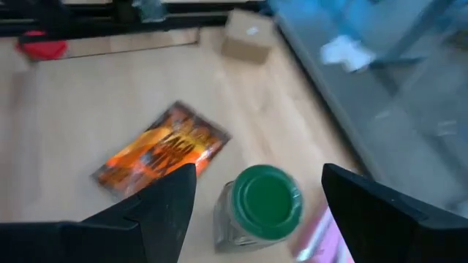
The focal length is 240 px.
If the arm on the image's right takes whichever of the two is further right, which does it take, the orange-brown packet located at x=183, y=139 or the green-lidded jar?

the green-lidded jar

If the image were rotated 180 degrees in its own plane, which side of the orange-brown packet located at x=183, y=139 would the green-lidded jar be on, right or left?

left

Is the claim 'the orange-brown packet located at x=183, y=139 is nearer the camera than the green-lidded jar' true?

no

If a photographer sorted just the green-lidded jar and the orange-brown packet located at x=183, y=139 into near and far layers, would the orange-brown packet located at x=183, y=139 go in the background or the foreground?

the background

